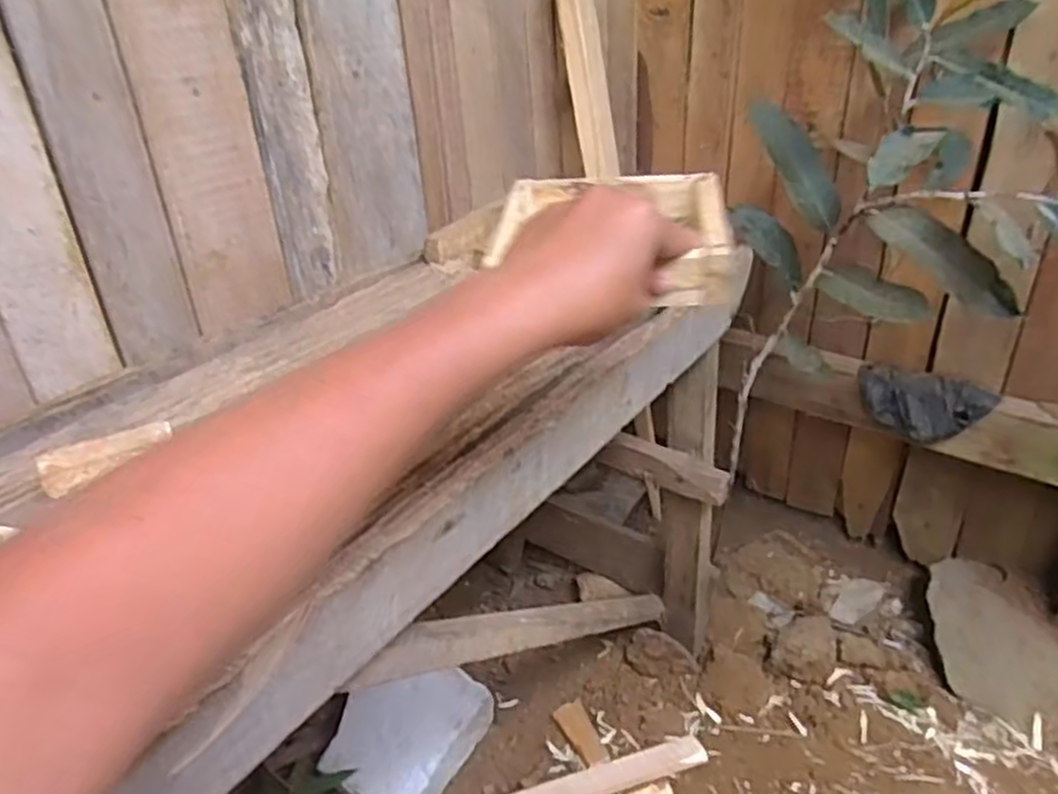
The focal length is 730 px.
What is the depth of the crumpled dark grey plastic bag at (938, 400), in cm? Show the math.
Edges: (857, 379), (999, 402)
Real size ~ 20.6 cm
Size in pixels = sqrt((999 - 857)**2 + (402 - 379)**2) = 144 px
Depth = focal length * real size / size in pixels = 730 * 20.6 / 144 = 104.4 cm
